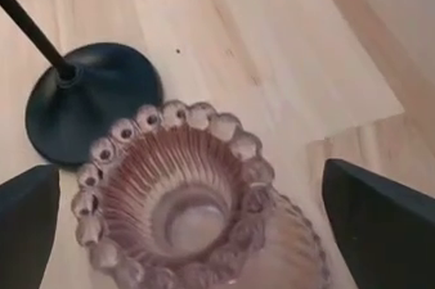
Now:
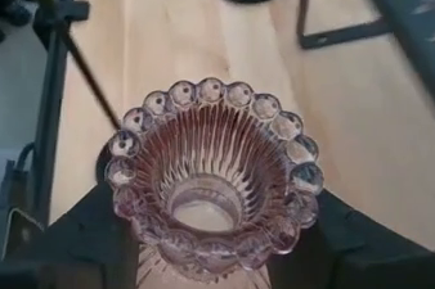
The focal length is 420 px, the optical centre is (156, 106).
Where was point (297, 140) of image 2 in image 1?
on the gripper
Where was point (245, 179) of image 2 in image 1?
moved
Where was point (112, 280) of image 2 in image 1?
on the gripper
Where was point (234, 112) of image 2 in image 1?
moved
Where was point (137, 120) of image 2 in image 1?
moved
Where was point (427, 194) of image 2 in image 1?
out of view
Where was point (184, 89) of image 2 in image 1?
moved
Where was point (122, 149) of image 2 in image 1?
moved
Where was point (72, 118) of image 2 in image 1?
out of view
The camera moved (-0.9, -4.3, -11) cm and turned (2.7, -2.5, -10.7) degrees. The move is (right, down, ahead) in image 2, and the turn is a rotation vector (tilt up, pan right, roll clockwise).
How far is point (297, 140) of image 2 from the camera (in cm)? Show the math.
In image 1: it moves with the camera, so can't triangulate
Depth by eye ≈ 7.9 cm
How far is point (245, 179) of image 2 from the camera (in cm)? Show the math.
In image 1: it moved, so can't triangulate
Depth by eye ≈ 8.6 cm
